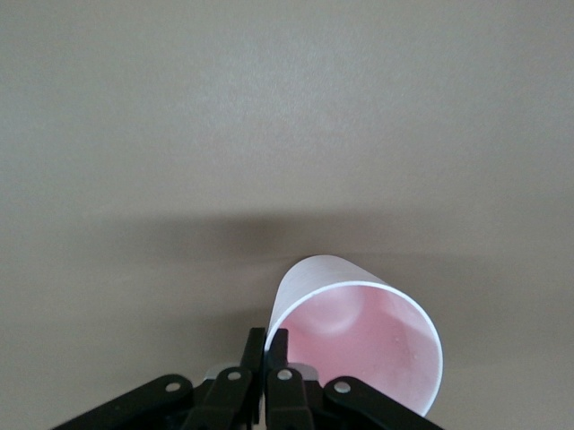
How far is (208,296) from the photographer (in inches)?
8.69

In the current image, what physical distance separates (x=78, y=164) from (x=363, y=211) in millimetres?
174

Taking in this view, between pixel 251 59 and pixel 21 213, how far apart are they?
167mm

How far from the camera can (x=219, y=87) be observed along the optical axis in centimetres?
20.2

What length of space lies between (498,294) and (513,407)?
84 millimetres

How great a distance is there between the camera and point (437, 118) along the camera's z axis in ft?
0.68

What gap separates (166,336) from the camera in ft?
0.73

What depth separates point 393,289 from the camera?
0.14 m

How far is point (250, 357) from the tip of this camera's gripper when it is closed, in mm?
33

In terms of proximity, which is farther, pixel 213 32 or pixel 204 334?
pixel 204 334

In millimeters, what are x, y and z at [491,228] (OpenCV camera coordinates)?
(128, 6, 219)

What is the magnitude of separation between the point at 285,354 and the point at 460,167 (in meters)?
0.16

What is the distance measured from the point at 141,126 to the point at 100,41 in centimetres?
5.2

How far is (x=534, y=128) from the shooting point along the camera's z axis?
0.689 feet

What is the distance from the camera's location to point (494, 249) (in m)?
0.22

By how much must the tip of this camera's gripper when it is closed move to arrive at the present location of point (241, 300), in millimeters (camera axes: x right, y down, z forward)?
(-20, -10, 57)

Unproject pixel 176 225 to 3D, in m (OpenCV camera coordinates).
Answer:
(-0.070, 0.004, 0.213)

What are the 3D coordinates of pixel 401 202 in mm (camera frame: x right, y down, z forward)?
(69, -10, 215)

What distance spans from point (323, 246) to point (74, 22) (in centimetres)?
19.3

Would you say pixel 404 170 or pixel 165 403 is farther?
pixel 404 170

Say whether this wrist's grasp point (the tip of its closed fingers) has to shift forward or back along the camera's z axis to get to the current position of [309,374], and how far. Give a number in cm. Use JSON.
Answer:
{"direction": "back", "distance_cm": 3.3}

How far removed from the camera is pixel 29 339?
22.2cm

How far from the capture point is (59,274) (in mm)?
216

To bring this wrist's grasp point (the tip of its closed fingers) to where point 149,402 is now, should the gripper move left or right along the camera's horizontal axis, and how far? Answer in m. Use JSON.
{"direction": "left", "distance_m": 0.031}
